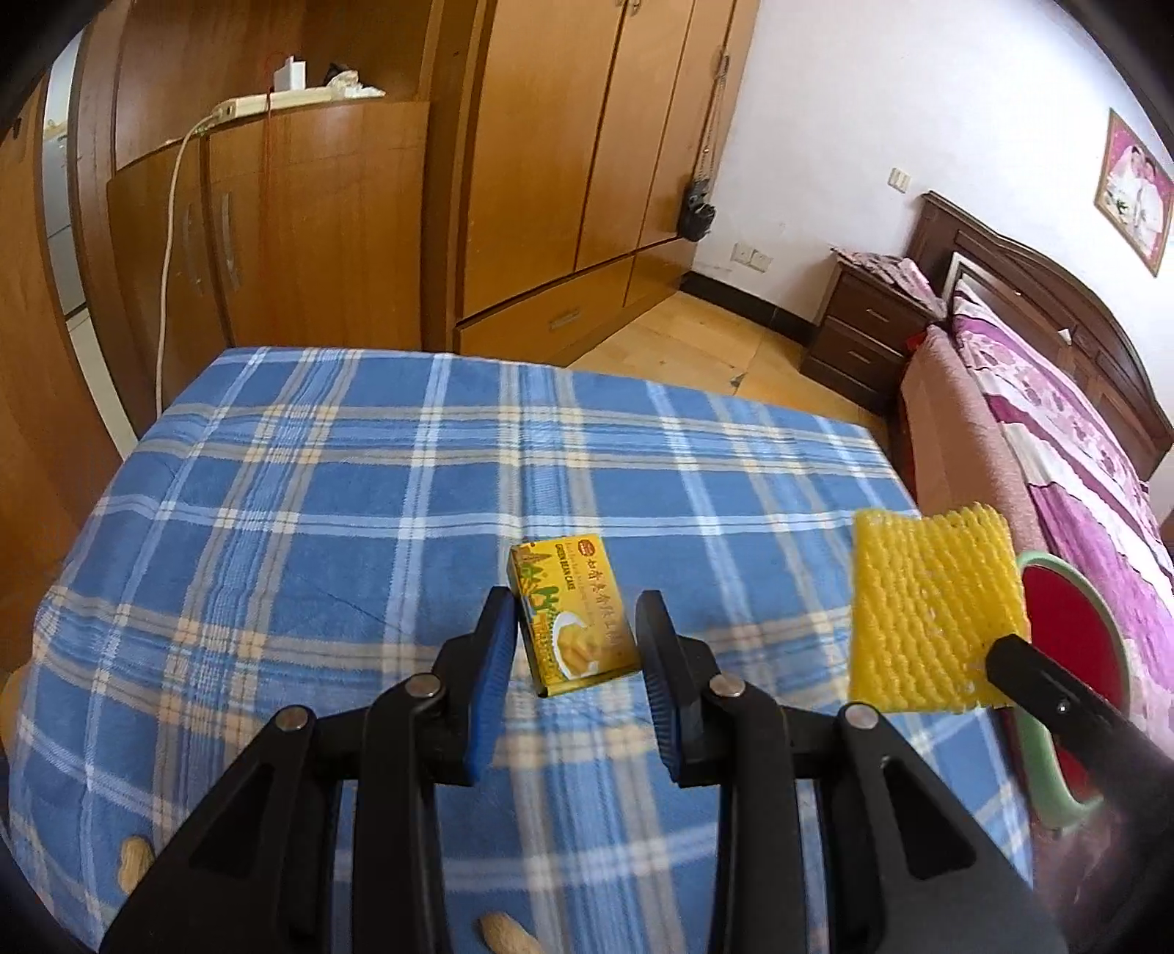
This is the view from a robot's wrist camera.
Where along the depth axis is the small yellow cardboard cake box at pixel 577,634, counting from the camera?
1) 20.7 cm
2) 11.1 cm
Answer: 2
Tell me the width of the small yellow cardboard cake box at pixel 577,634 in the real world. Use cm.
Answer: 2.7 cm.
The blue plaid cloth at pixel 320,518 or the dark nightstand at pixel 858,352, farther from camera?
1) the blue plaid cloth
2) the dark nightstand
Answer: 2
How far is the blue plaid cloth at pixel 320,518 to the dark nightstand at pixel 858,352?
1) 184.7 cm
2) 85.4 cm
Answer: 1
